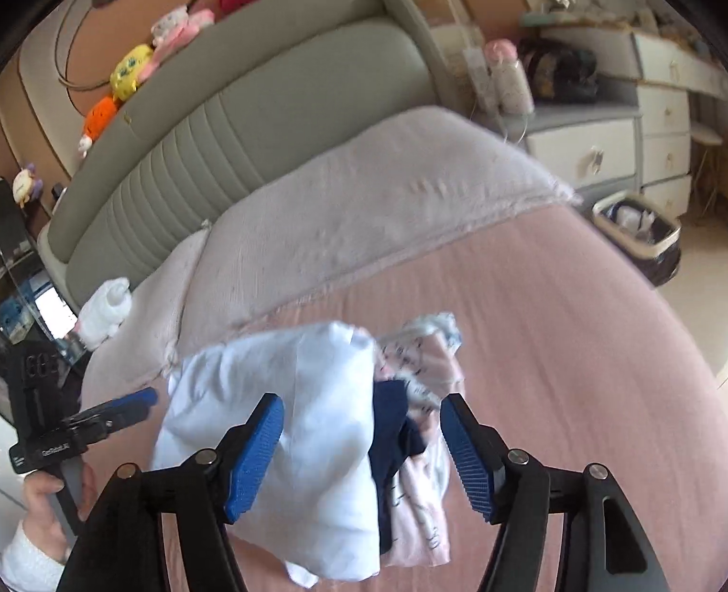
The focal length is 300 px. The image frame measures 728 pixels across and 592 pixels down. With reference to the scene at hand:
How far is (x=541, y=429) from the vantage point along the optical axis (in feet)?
0.549

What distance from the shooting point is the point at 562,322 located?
213mm

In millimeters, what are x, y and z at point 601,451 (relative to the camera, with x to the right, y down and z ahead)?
(164, 102, 132)

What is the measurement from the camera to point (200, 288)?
48.4 cm

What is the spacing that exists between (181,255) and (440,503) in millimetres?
747

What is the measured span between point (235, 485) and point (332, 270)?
33.2cm

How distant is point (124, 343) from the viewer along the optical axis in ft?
1.897

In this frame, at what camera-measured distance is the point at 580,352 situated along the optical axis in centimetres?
18.8

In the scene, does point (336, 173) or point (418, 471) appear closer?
point (418, 471)

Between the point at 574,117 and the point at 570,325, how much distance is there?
539mm

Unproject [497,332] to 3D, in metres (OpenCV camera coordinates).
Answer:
(0.118, 0.030, 0.240)

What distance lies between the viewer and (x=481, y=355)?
233 mm

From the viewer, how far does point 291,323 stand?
39.0cm

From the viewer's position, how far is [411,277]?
13.26 inches

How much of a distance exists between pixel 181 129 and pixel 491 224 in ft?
2.451

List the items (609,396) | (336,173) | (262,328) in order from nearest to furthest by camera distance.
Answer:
(609,396) < (262,328) < (336,173)

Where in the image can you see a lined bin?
(642, 232)

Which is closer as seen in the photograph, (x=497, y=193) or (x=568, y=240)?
(x=568, y=240)
